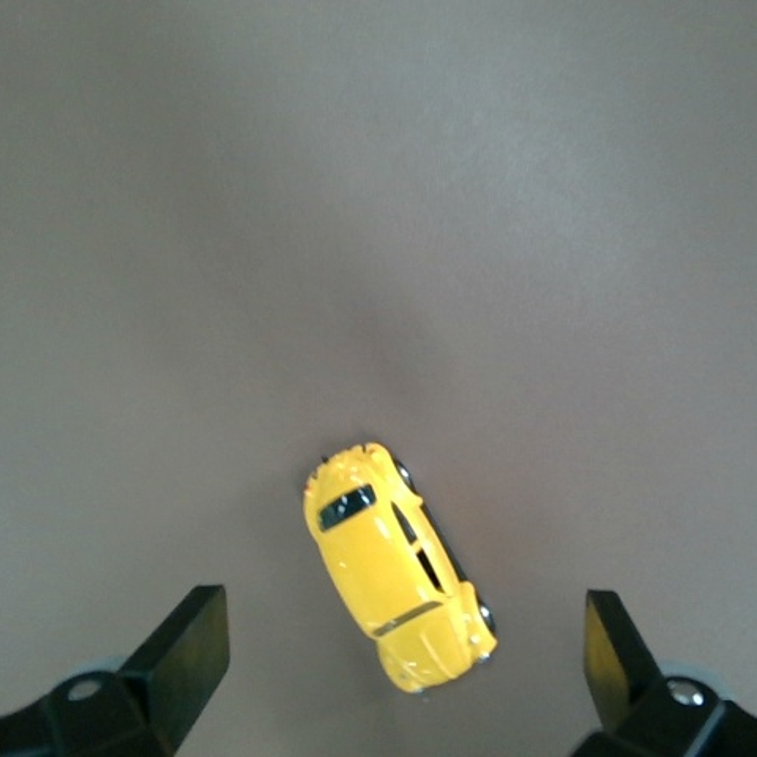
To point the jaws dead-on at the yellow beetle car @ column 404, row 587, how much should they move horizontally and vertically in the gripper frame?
Shift 7 mm to the left and 29 mm down.
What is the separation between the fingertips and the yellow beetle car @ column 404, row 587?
That's about 77 mm.
